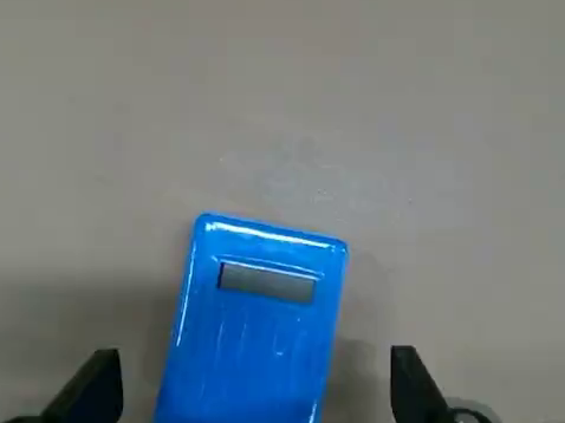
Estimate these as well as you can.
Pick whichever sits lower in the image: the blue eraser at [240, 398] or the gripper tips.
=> The blue eraser at [240, 398].
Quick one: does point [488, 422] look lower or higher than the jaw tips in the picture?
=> Lower.
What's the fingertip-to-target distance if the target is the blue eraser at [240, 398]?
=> 2.0 centimeters.
